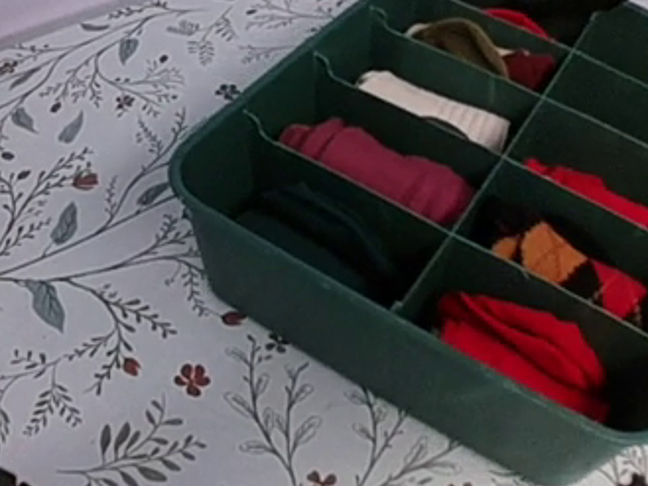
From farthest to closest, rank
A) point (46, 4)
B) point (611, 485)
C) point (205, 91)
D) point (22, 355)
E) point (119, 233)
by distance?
point (46, 4), point (205, 91), point (119, 233), point (22, 355), point (611, 485)

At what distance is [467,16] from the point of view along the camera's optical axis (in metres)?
0.40

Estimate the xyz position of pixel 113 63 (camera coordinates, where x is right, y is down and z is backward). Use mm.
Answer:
(-154, -129, -460)

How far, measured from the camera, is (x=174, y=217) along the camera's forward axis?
37.5 centimetres

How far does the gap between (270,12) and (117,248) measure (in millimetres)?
249

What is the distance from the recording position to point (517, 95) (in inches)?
13.98

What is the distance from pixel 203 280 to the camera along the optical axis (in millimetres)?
350

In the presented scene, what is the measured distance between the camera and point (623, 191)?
1.157 feet

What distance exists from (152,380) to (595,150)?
261 mm

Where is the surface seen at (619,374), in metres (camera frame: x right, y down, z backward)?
(0.131, 0.060, -0.276)

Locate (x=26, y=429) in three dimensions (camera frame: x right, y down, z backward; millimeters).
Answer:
(-140, 90, -289)

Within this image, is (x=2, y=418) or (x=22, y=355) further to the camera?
(x=22, y=355)

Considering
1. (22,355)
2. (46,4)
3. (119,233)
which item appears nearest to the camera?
(22,355)

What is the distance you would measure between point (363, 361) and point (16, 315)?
18.3 cm

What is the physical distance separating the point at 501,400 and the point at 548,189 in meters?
0.11

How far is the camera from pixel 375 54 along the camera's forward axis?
392 mm

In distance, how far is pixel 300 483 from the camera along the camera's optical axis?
11.20 inches

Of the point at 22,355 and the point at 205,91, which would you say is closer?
the point at 22,355

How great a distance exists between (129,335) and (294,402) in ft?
0.29

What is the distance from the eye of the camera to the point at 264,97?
1.054 feet

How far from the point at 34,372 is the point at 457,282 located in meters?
0.21

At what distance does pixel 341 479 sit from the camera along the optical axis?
0.29 metres

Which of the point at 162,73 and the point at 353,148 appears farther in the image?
the point at 162,73
